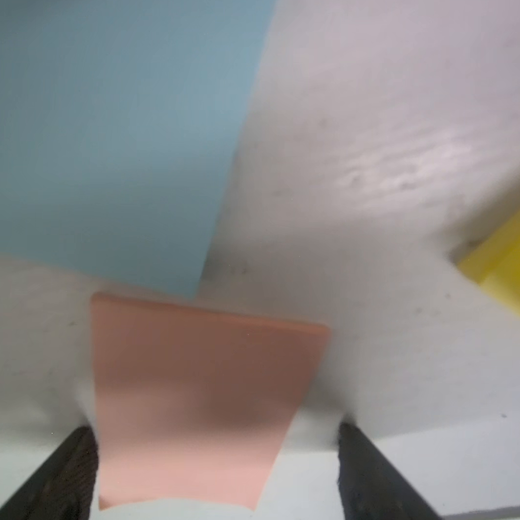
Input: What about the pink sticky note at (203, 379), within 0.58 in of the jaw tips?
Output: no
Input: how far sideways is the blue note at (17, 112) from the tool tip
Use a full sentence.
Output: The side-to-side move that centers the gripper on the blue note at (17, 112) is 1.1 in left.
Input: At what distance from the camera does the blue note at (17, 112) appear? Use a full sentence.
Output: From the viewpoint of this photo, the blue note at (17, 112) is 1.7 in away.
